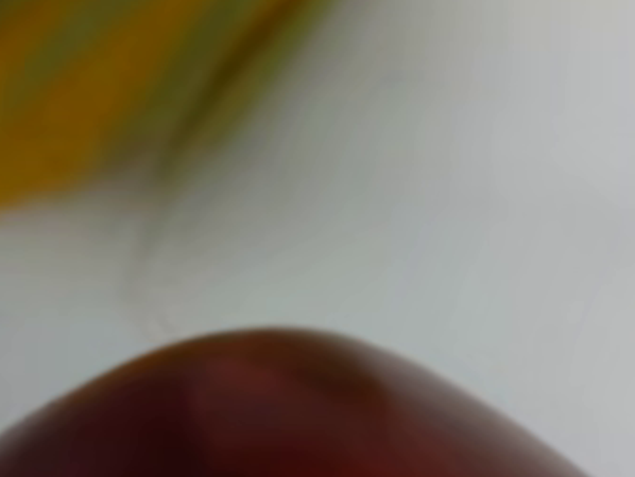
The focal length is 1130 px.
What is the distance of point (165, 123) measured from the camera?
0.770 feet

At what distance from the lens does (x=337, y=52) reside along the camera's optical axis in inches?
9.15

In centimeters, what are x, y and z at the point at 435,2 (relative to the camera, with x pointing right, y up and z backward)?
(2.3, 4.6, -22.9)

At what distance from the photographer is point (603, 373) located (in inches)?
9.21

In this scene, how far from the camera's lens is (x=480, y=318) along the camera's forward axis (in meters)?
0.24

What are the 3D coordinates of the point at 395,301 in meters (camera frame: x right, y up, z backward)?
(0.016, -0.013, -0.237)

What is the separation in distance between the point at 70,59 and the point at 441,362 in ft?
0.32

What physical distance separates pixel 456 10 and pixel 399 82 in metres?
0.02

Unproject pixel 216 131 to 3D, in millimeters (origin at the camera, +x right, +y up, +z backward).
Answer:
(-21, 22, -238)

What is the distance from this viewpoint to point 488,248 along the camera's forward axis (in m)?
0.23

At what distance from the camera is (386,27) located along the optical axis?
23.1 cm

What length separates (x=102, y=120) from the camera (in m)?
0.23

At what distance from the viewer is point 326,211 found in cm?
23.7

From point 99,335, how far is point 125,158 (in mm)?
40

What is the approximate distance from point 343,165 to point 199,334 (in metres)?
0.05

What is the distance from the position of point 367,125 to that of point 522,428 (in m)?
0.07

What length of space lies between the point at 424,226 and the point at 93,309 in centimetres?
7.4

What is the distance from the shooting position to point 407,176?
23.4 cm
